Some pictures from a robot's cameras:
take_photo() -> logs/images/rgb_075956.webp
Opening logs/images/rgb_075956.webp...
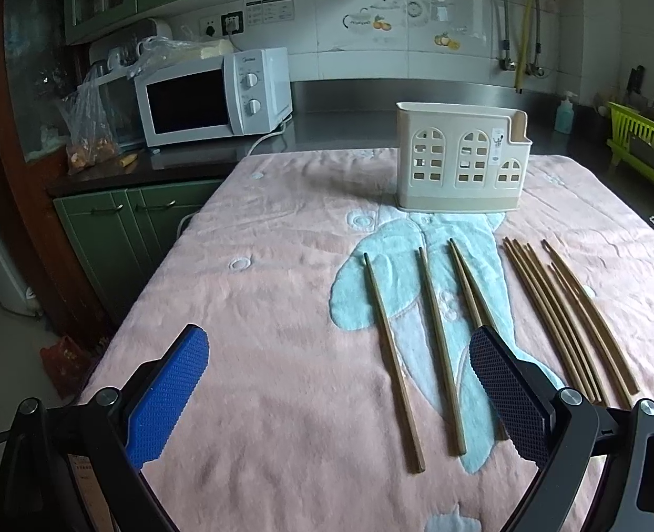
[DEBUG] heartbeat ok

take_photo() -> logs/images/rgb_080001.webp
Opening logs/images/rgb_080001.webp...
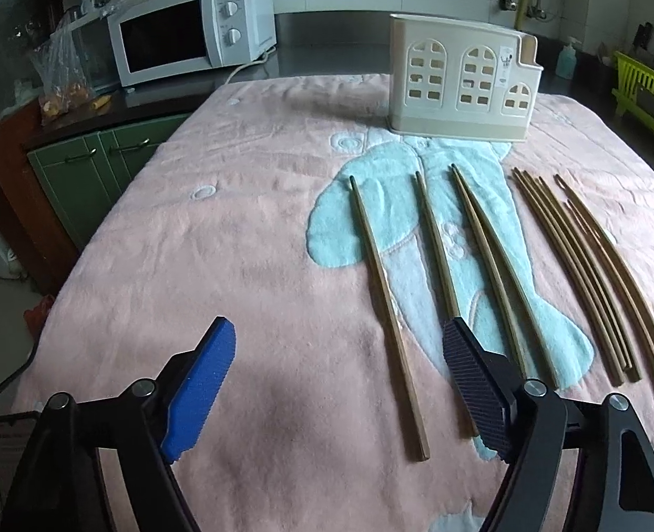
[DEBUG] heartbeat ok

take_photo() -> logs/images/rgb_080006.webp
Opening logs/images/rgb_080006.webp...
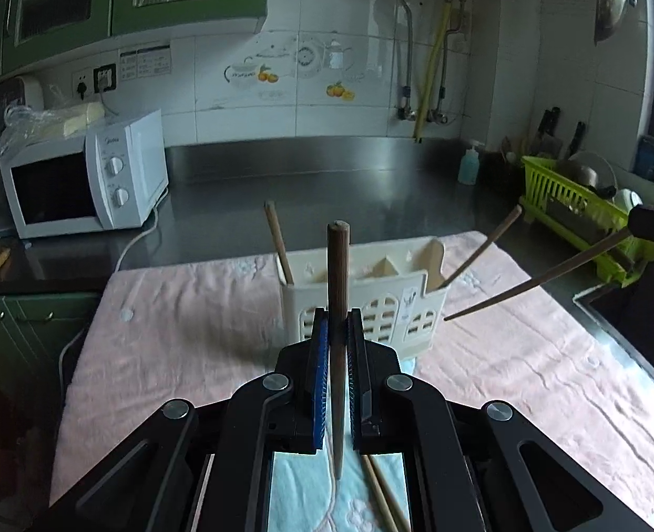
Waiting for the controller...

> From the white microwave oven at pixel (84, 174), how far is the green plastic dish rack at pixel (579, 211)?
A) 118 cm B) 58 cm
A
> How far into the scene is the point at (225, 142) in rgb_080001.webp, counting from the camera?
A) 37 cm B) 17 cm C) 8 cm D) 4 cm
A
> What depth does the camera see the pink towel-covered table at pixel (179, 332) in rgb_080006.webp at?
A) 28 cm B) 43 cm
B
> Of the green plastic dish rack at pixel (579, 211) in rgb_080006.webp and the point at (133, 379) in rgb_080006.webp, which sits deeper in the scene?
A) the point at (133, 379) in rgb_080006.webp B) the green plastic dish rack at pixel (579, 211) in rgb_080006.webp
B
